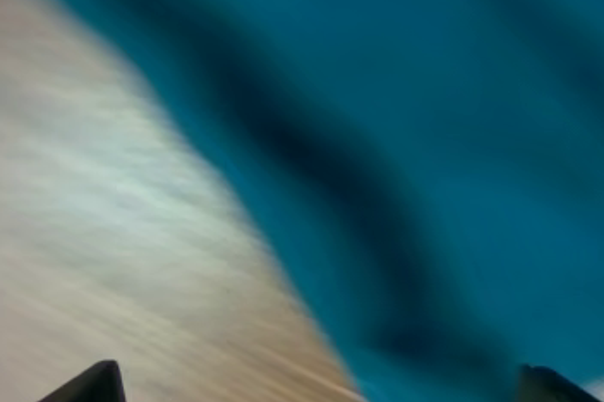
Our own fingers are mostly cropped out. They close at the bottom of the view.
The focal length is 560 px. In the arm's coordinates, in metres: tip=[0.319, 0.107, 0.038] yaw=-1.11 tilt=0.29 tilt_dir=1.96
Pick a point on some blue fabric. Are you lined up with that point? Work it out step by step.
Blue fabric: pixel (517, 83)
Where the gripper would land: (390, 245)
Offset right in the picture: about 0.025 m
Offset up in the picture: about 0.043 m
Picture right, in the arm's axes = (cos(yaw), sin(yaw)) = (cos(-1.11), sin(-1.11)) = (0.445, -0.896)
Picture up, in the arm's axes = (-sin(yaw), cos(yaw)) = (0.896, 0.445)
Move = offset right * picture right + offset up * picture up = 0.025 * (0.445, -0.896) + 0.043 * (0.896, 0.445) = (0.050, -0.003) m
Goal = tip + move = (0.319, 0.107) + (0.050, -0.003) = (0.369, 0.104) m
Distance to move = sqrt(0.050^2 + (-0.003)^2) = 0.050 m
Lined up (within 0.02 m)? 0.050 >= 0.02, so no
